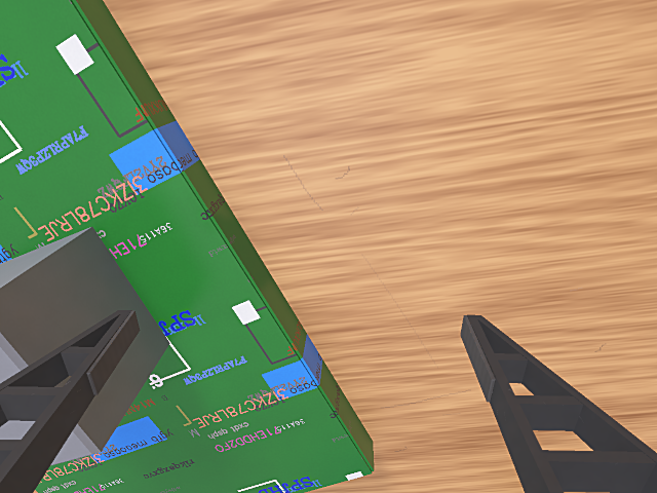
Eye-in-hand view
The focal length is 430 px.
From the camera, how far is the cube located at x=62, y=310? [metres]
Approximately 0.125m
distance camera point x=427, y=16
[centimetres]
Approximately 13.2cm
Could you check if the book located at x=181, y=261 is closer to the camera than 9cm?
No
